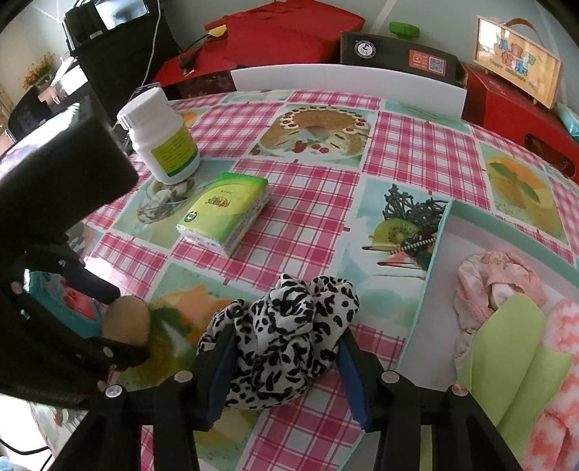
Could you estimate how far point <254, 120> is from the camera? about 28.3 cm
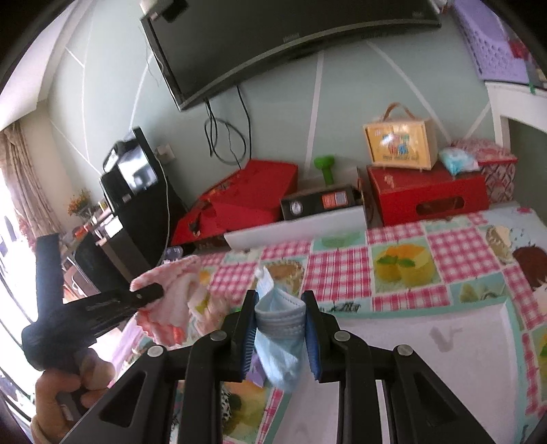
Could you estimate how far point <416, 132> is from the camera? about 39.6 cm
